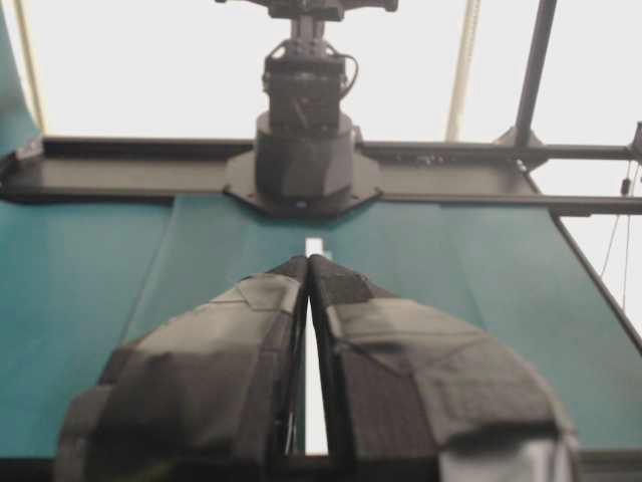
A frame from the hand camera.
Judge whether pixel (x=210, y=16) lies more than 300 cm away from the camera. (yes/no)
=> No.
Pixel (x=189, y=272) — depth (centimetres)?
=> 61.7 cm.
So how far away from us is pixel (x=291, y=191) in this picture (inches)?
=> 28.0 in.
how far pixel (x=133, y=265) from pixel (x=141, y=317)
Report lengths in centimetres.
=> 10.7 cm.
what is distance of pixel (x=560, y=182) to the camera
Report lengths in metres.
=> 0.967 m.
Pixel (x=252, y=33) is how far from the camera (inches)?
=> 56.9 in.
